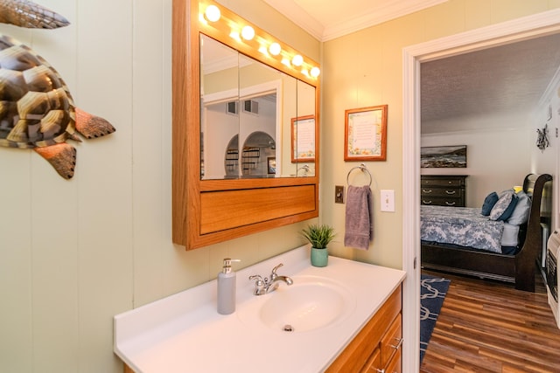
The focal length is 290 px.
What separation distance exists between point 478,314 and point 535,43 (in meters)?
2.39

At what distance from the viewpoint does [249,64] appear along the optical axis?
127 cm

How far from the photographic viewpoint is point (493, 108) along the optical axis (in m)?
4.46

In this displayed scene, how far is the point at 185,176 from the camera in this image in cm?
98

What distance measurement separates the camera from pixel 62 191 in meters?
0.77

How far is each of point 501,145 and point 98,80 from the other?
22.1 feet

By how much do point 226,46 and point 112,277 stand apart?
3.02ft

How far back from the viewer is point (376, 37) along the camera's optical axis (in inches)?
64.4

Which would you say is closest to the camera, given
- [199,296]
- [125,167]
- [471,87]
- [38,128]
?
[38,128]

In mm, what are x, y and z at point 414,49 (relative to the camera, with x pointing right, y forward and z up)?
(699, 1512, 715)

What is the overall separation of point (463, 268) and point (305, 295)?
3.17 m

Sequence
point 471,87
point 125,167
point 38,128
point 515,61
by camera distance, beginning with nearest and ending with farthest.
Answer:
point 38,128 → point 125,167 → point 515,61 → point 471,87

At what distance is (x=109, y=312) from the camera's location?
2.86ft

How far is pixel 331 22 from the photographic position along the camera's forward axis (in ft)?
5.62

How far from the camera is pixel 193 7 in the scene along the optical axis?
1.00m

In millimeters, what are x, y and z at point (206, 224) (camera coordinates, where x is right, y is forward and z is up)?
(-264, 1036, -134)

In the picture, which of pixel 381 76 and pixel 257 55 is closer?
pixel 257 55

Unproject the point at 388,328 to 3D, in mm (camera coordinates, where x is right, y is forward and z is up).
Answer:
(516, 1376, -671)

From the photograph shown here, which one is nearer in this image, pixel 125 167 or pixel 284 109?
pixel 125 167

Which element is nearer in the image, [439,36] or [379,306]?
[379,306]

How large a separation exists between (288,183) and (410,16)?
1.09 m

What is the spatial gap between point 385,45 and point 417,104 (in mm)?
374

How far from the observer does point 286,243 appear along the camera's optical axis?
1610mm
